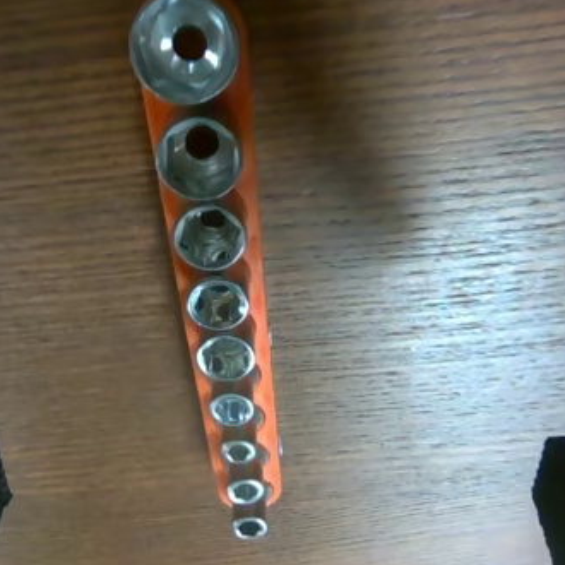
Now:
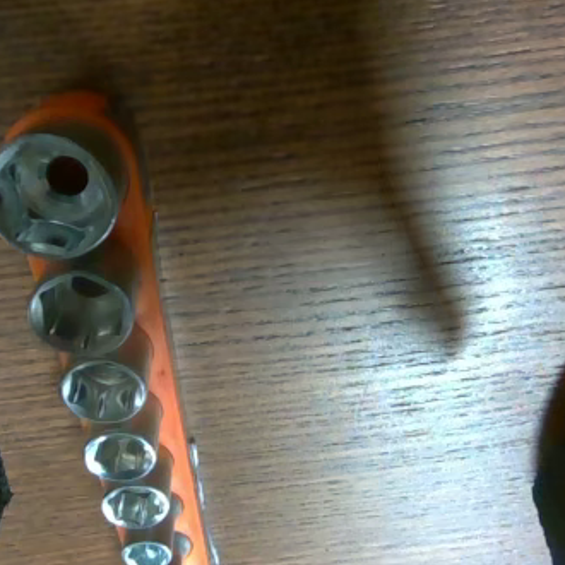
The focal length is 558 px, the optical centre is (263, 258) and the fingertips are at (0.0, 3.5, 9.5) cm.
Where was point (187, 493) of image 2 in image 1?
[265, 367]
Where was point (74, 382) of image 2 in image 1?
[185, 229]
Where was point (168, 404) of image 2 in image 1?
[255, 272]
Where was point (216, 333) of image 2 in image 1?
[296, 215]
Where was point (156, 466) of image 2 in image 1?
[247, 318]
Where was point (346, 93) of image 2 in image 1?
out of view
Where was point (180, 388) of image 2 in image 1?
[260, 270]
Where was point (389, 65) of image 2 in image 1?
out of view
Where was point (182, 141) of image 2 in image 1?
[279, 28]
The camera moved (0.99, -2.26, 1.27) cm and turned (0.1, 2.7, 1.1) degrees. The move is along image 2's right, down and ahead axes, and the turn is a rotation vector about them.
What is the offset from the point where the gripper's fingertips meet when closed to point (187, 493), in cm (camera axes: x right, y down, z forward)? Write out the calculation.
In image 1: (265, 367)
Lens distortion: small
Without the rotation = (265, 367) rotated by (-0.1, -2.7, -1.1) degrees = (241, 368)
Disparity in y = 368 - 493 = -125 px
Pixels from centre = 368 - 258 = 110 px
Depth = (focal length × move down - pixels from centre × move ahead) / disparity = (558 × (-2.26) - 110 × 1.27) / (-125) = (-1261.08 - 139.7) / (-125) = -1400.78 / (-125) = 11.2 cm
Right of the camera = (x - centre x) × depth / focal length = (187 - 263) × 11.2 / 558 = -1.5 cm
Down from the camera = (y - centre y) × depth / focal length = (493 - 258) × 11.2 / 558 = 4.7 cm
From the fingertips = (right, down, depth) - fingertips = (-1.5, 4.7, 11.2) - (0.0, 3.5, 9.5) = (-1.5, 1.2, 1.7) cm
Would closing now pinch that exact spot? no
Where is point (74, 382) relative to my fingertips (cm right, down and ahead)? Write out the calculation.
In image 1: (185, 229)
Lens distortion: small
Without the rotation = (185, 229) rotated by (-0.1, -2.7, -1.1) degrees = (157, 232)
Disparity in y = 232 - 382 = -150 px
Pixels from centre = 232 - 258 = -26 px
Depth = (focal length × move down - pixels from centre × move ahead) / disparity = (558 × (-2.26) - (-26) × 1.27) / (-150) = (-1261.08 - (-33.02)) / (-150) = -1228.06 / (-150) = 8.2 cm
Right of the camera = (x - centre x) × depth / focal length = (74 - 263) × 8.2 / 558 = -2.8 cm
Down from the camera = (y - centre y) × depth / focal length = (382 - 258) × 8.2 / 558 = 1.8 cm
From the fingertips = (right, down, depth) - fingertips = (-2.8, 1.8, 8.2) - (0.0, 3.5, 9.5) = (-2.8, -1.7, -1.3) cm
Would closing now pinch that exact spot? no
